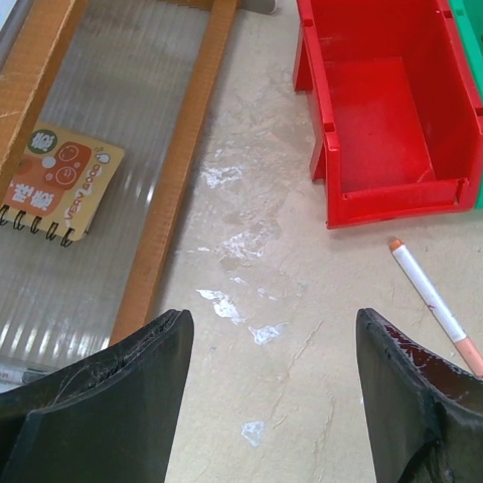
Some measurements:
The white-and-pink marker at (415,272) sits 224 millimeters from the gripper's fingertips.
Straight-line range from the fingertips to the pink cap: 239 millimeters.
